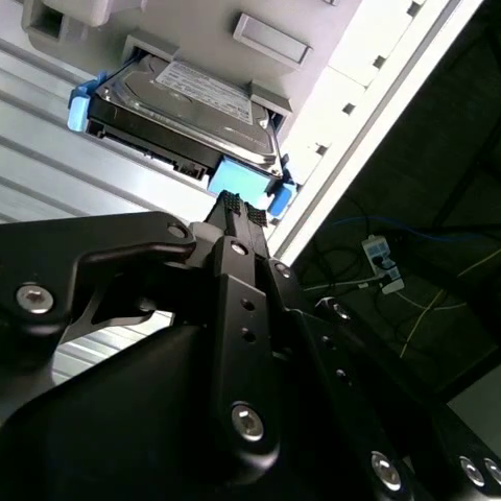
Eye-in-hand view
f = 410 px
<question>Who's farther from the camera here, the disk seen at (183,109) or the grey holder seen at (269,39)?</question>
<answer>The grey holder</answer>
<question>What would the grey holder seen at (269,39) measure tip to tip? A rough figure will do. Write numbers in words.</question>
<answer>Six centimetres</answer>
